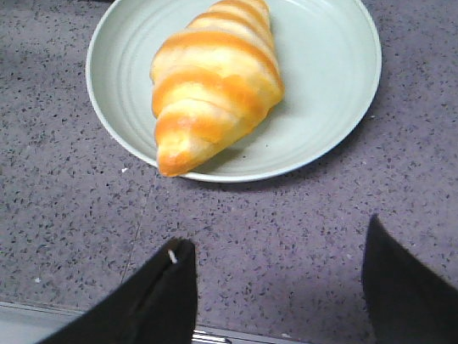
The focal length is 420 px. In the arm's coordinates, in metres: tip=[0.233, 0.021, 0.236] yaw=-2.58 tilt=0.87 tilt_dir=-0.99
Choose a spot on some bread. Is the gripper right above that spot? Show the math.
Bread: pixel (217, 83)
Spot straight below the gripper: (285, 328)
Offset right in the picture ~ -0.033 m
Offset up in the picture ~ 0.121 m
Picture right, in the arm's axes = (cos(yaw), sin(yaw)) = (cos(-2.58), sin(-2.58)) = (-0.846, -0.533)
Picture up, in the arm's axes = (-sin(yaw), cos(yaw)) = (0.533, -0.846)
Move = offset right * picture right + offset up * picture up = -0.033 * (-0.846, -0.533) + 0.121 * (0.533, -0.846) = (0.092, -0.085) m
New position = tip + move = (0.233, 0.021) + (0.092, -0.085) = (0.325, -0.064) m
Length of the move = sqrt(0.092**2 + (-0.085)**2) = 0.125 m
Lined up (within 0.02 m)? 0.125 >= 0.02, so no
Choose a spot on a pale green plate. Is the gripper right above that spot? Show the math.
Pale green plate: pixel (325, 32)
Spot straight below the gripper: (285, 328)
Offset right in the picture ~ 0.036 m
Offset up in the picture ~ 0.206 m
Picture right, in the arm's axes = (cos(yaw), sin(yaw)) = (cos(-2.58), sin(-2.58)) = (-0.846, -0.533)
Picture up, in the arm's axes = (-sin(yaw), cos(yaw)) = (0.533, -0.846)
Move = offset right * picture right + offset up * picture up = 0.036 * (-0.846, -0.533) + 0.206 * (0.533, -0.846) = (0.079, -0.193) m
New position = tip + move = (0.233, 0.021) + (0.079, -0.193) = (0.312, -0.172) m
Length of the move = sqrt(0.079**2 + (-0.193)**2) = 0.209 m
Lined up (within 0.02 m)? 0.209 >= 0.02, so no
